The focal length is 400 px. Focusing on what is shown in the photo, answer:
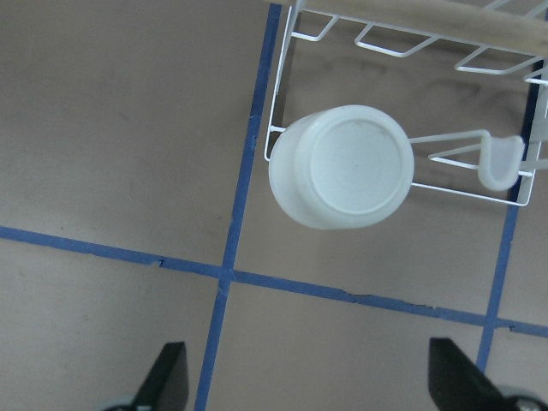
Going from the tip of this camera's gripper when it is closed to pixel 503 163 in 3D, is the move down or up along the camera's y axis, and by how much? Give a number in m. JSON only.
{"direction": "up", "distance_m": 0.077}

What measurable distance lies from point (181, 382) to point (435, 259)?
272 millimetres

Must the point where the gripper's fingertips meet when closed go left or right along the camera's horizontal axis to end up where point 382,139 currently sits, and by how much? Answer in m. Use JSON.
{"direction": "right", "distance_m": 0.037}

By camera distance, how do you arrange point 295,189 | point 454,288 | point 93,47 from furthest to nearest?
point 454,288
point 93,47
point 295,189

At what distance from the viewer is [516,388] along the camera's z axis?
0.356m

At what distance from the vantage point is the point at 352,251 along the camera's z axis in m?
0.344

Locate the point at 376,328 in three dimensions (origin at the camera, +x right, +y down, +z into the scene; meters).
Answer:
(0.088, 0.108, 0.349)

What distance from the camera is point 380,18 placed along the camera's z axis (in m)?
0.166

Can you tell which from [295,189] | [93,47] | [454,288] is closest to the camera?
[295,189]

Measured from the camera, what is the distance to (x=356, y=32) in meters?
0.329

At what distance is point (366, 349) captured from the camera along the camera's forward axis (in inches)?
13.77

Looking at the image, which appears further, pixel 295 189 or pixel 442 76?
pixel 442 76

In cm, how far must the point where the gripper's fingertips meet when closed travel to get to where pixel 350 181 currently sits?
7.5

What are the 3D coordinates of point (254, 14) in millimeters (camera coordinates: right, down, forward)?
(-17, -158, 329)

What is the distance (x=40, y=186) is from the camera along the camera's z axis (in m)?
0.333

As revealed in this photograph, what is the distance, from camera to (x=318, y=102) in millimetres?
333

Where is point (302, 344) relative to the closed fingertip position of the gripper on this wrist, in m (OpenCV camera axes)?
(0.012, 0.064, 0.188)

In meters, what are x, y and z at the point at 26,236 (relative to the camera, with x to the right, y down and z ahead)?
(-0.210, 0.026, 0.335)

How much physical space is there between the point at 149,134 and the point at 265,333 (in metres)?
0.196

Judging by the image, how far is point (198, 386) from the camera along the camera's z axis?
34.7 cm

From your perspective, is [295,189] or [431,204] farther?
[431,204]

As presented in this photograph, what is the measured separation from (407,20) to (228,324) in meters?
0.271

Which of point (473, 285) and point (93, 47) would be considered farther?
point (473, 285)

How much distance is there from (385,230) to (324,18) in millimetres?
185

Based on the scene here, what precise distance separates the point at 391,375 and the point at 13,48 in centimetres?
42.5

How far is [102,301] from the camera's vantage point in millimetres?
340

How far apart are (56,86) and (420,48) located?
30.2 cm
